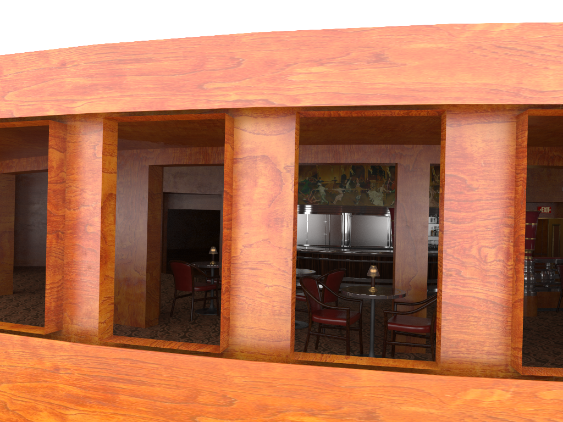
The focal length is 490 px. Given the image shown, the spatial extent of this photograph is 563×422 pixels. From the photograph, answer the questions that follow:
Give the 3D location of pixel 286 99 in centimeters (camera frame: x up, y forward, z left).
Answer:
(68, 278, -3)

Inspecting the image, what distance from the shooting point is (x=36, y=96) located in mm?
3229

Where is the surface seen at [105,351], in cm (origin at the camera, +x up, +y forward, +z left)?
(-84, 305, 110)

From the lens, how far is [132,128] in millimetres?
4643

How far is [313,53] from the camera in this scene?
2.75m

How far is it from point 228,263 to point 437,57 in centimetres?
169

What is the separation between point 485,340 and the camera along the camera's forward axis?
281cm

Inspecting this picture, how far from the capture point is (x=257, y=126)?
304 cm

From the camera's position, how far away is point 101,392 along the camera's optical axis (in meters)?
3.05

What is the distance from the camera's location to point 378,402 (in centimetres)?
269

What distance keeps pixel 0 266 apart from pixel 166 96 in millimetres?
6827

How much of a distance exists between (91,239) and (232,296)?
109 cm

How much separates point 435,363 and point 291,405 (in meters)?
0.86

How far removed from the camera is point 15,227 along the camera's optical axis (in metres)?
12.6

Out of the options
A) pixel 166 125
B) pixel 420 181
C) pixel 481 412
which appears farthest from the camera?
pixel 420 181

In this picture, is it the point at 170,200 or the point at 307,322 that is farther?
the point at 170,200

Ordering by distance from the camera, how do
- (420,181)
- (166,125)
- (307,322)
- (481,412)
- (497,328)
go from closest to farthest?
1. (481,412)
2. (497,328)
3. (166,125)
4. (420,181)
5. (307,322)

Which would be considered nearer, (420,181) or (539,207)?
(420,181)

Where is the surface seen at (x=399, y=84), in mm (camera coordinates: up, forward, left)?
(731, 2669, -649)

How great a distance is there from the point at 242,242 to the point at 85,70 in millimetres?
1484

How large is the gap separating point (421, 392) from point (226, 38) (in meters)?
2.28

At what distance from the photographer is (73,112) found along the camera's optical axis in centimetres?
313

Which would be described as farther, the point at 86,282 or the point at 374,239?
the point at 374,239
